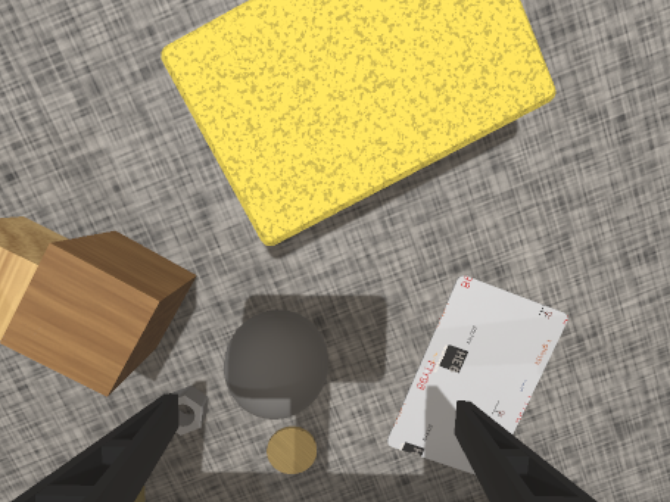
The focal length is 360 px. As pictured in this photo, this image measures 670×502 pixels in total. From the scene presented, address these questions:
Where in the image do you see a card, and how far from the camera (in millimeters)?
(476, 364), 167 millimeters

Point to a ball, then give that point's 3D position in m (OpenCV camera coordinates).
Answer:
(276, 364), at (-0.020, 0.038, 0.122)

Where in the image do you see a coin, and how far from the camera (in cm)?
(292, 449), 16.7 cm

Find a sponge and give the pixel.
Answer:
[362, 66]

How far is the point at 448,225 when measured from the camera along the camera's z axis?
0.157 meters

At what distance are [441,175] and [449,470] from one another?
13.7 centimetres

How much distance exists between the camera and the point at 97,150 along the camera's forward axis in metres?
0.143

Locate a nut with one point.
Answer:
(196,404)

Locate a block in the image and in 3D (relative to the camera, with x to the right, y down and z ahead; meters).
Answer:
(97, 308), at (-0.077, 0.018, 0.115)

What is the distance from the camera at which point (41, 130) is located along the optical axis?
14.1 cm

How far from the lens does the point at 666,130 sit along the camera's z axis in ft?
0.511

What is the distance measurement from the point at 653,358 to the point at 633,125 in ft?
0.344

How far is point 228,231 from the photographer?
0.152 metres

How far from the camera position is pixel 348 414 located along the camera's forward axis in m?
0.168

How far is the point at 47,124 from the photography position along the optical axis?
0.140 m

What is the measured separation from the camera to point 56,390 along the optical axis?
0.518 ft

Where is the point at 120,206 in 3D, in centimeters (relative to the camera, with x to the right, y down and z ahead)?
(-8.9, -1.8, 14.7)

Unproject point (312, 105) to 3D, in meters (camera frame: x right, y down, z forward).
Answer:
(-0.008, -0.049, 0.120)
